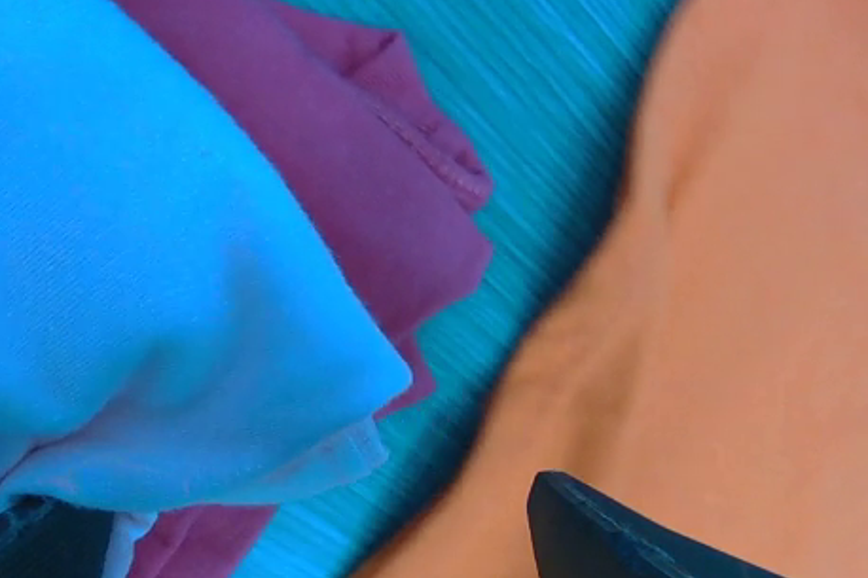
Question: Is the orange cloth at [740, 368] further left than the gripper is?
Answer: nope

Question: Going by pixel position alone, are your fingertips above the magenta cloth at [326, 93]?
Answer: nope

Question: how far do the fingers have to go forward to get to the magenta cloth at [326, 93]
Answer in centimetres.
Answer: 5.9

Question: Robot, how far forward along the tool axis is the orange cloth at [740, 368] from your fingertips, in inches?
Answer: 2.6

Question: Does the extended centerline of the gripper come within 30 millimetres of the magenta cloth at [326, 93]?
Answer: nope

